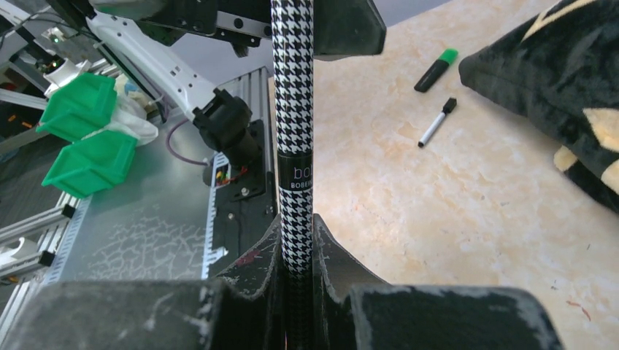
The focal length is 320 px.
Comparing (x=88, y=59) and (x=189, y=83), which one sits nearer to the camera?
(x=189, y=83)

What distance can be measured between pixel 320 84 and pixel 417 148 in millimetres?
290

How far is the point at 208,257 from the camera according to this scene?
51.3cm

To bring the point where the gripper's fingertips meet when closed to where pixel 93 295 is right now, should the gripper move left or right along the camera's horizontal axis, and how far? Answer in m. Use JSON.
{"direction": "left", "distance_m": 0.020}

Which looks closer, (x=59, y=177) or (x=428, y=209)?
(x=428, y=209)

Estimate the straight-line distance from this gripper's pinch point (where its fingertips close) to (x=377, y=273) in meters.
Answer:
0.293

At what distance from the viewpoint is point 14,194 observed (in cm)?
263.9

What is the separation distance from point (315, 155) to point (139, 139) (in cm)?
48.9

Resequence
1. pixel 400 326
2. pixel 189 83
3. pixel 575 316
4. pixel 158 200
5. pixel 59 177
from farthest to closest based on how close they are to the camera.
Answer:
1. pixel 59 177
2. pixel 158 200
3. pixel 189 83
4. pixel 575 316
5. pixel 400 326

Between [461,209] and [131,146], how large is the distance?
2.391 ft

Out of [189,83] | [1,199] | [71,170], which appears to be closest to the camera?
[189,83]

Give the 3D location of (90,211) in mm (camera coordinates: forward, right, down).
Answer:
(714, -500, 77)

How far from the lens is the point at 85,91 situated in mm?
770

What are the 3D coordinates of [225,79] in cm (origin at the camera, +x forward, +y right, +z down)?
(83.3, -22.4, -25.8)

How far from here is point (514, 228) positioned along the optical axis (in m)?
0.378

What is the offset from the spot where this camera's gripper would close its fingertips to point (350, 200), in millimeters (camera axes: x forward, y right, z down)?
(338, 66, 16)

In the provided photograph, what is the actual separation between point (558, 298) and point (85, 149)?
3.102 ft

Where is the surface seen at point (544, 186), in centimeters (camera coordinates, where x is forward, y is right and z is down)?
(39.3, 29.6, 1.1)

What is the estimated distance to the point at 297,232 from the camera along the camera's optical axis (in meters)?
0.091

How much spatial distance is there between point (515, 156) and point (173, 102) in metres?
0.794

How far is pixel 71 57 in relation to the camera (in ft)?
4.002

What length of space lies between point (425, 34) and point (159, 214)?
0.656 metres

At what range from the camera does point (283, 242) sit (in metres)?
0.101

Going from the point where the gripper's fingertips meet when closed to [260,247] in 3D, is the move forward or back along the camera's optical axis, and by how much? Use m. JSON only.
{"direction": "back", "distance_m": 0.047}

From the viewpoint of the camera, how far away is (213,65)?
800mm

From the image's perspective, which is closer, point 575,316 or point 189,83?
point 575,316

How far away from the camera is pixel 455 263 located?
38.0 cm
